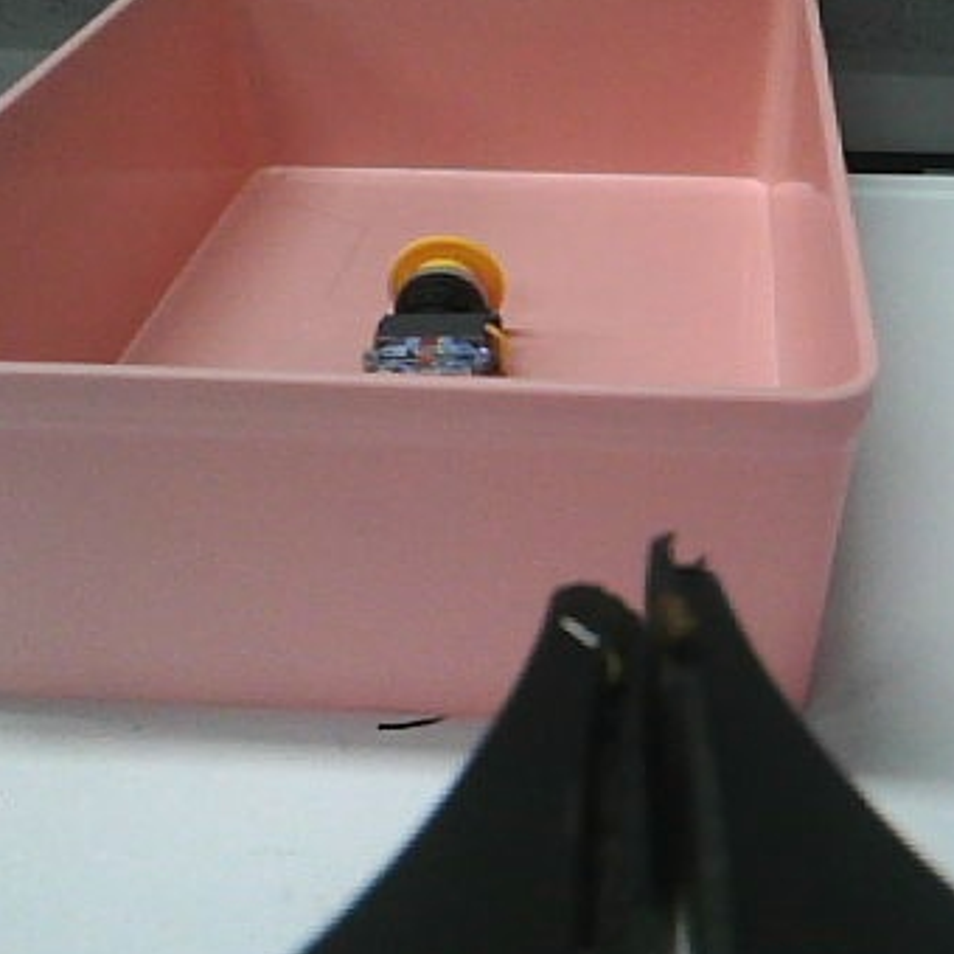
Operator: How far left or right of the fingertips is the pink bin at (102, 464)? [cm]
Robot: left: 10.9cm
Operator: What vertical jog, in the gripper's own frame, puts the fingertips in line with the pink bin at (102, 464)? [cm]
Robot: down: 5.9cm
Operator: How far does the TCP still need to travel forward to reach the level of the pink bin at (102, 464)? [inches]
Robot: roughly 6.2in
